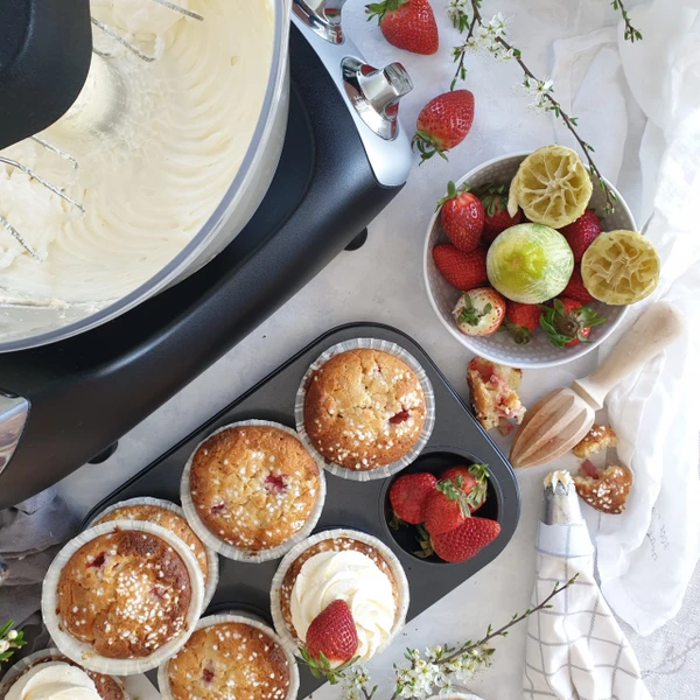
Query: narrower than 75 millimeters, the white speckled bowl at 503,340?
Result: No
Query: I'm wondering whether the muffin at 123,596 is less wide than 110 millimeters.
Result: Yes
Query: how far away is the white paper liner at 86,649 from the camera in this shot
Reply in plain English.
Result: About 597 millimeters.
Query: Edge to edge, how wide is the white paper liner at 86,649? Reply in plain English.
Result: About 80 millimeters across.
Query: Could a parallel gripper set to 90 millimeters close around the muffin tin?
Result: No
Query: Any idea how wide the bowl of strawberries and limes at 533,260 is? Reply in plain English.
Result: About 121 millimeters across.
